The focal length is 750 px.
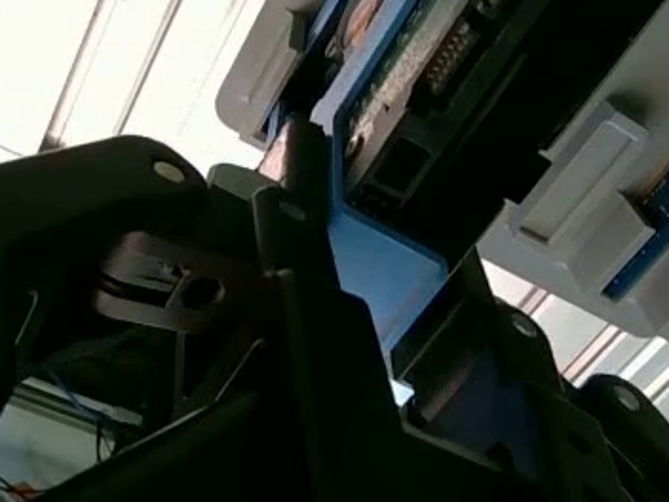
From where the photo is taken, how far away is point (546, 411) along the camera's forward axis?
0.315ft

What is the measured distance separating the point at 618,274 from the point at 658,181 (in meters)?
0.04

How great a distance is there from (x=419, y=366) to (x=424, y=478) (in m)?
0.06

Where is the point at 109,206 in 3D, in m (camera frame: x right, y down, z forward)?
(-0.029, -0.006, 0.094)

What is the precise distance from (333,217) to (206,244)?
2.3cm

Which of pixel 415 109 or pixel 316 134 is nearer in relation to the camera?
pixel 415 109

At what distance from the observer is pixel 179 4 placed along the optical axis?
25.2 cm

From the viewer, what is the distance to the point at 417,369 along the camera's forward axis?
0.13 metres

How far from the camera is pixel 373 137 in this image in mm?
125

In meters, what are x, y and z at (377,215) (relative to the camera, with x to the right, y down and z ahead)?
(0.007, -0.006, 0.123)

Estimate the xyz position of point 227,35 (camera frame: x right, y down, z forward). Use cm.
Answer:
(-3.7, -7.4, 25.8)

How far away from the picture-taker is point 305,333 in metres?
0.08

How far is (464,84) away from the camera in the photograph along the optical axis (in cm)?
11.2

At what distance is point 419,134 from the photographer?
0.12m

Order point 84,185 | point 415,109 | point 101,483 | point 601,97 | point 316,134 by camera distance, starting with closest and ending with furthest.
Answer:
point 101,483
point 84,185
point 415,109
point 316,134
point 601,97

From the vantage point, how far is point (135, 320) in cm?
10.3

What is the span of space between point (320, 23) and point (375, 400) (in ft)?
0.58

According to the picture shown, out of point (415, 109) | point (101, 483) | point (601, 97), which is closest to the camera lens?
point (101, 483)

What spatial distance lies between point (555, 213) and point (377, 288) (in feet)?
0.56

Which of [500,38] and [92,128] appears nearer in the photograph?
[500,38]

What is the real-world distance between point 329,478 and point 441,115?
6.4 centimetres

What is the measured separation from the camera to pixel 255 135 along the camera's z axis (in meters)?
0.27

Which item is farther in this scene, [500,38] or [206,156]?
[206,156]
